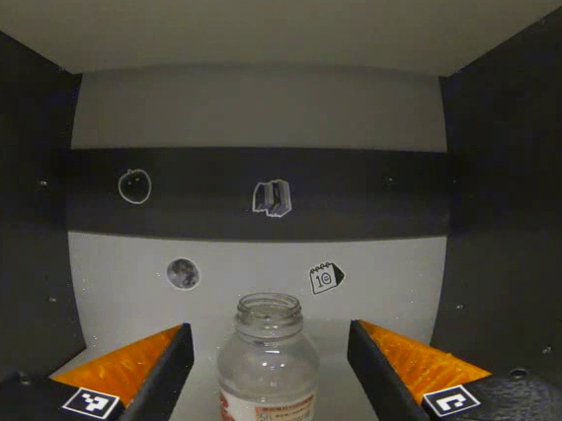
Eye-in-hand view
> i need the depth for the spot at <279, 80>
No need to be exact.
33 centimetres
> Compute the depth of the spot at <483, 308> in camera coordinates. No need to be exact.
27 centimetres
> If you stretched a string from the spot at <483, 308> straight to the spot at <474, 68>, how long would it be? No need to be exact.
29 centimetres
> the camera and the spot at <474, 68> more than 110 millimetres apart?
yes
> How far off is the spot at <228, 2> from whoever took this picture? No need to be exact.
20 centimetres
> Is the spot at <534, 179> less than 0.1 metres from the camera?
no
